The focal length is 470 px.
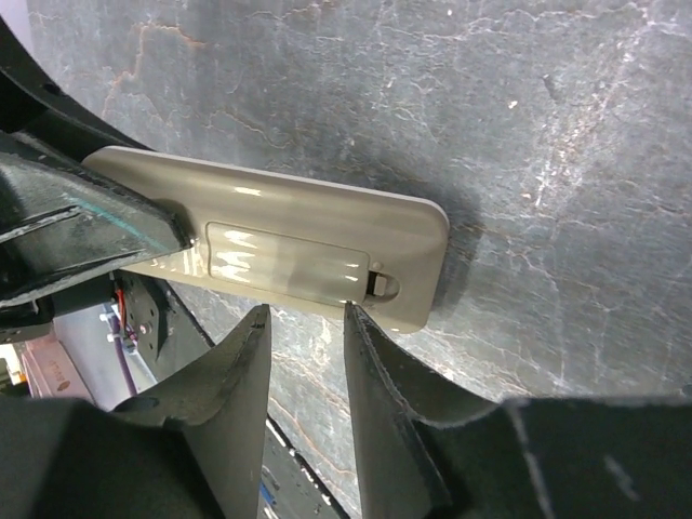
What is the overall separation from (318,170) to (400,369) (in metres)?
0.123

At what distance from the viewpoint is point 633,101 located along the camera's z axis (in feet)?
0.376

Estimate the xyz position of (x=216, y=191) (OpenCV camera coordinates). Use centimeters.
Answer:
(-4.2, -2.2, 15.0)

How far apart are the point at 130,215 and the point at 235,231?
3.5cm

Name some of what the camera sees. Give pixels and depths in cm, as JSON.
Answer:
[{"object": "cover", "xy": [288, 255], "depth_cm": 15.3}]

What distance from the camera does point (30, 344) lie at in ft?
2.395

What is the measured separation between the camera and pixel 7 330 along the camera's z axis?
327 millimetres

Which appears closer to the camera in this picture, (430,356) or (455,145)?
(455,145)

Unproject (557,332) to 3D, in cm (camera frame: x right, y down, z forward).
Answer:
(6.2, 2.2, 14.2)

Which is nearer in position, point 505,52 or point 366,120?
point 505,52

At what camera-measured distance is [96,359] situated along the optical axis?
594 mm

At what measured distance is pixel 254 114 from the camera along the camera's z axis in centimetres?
22.0

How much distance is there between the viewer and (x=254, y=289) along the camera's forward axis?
16.2 cm

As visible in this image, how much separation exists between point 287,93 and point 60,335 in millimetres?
730

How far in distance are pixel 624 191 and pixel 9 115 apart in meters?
0.209

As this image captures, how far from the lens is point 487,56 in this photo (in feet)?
0.447

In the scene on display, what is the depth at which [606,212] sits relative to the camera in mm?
125

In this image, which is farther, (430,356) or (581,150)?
(430,356)
